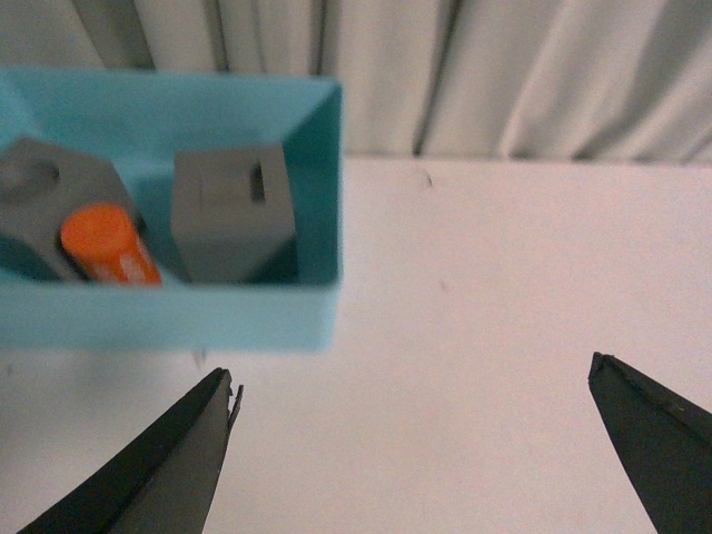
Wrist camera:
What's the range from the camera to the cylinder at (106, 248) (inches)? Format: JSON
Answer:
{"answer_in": 12.4}
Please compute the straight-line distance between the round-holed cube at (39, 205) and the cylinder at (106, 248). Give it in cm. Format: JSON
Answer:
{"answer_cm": 7.5}
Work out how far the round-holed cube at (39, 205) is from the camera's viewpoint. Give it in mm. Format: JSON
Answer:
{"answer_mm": 335}
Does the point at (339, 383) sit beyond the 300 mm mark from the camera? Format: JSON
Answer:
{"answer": true}
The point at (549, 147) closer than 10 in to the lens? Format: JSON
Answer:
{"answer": false}
